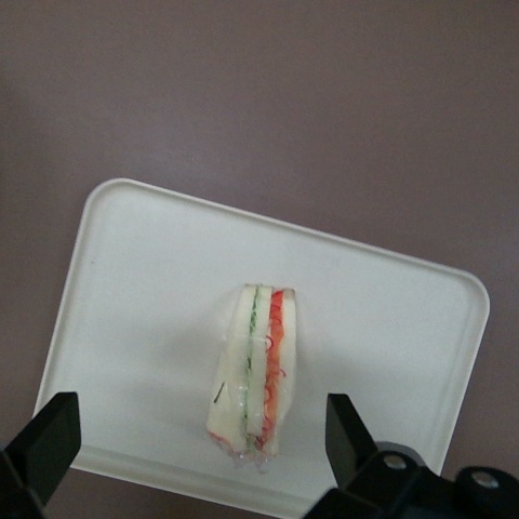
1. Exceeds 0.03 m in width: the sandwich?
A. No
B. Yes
B
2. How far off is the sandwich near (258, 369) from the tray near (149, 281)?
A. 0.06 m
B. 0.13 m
B
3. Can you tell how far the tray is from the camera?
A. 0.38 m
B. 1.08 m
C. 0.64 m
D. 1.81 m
A
